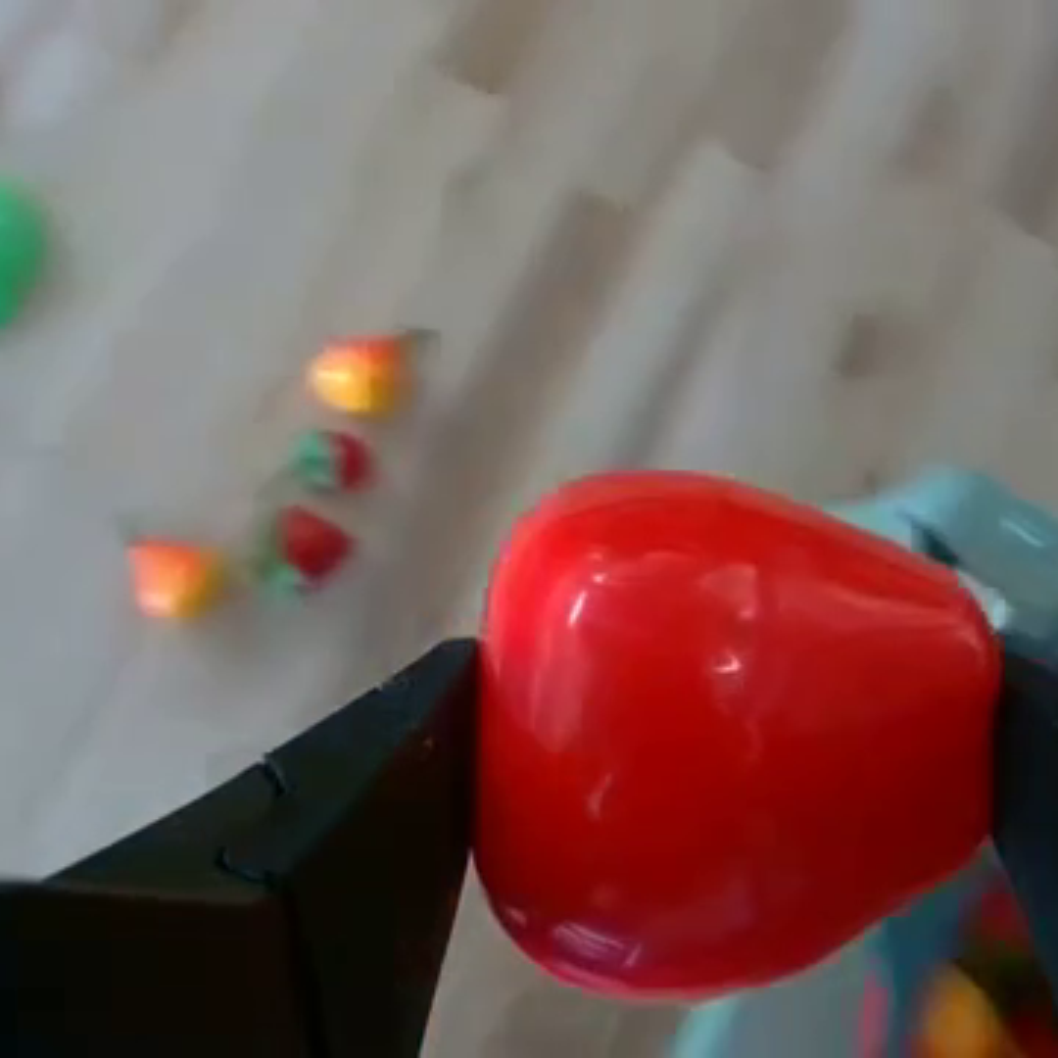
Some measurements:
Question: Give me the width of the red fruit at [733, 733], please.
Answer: about 5.0 centimeters

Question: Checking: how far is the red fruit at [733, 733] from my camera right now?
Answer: about 8.6 centimeters

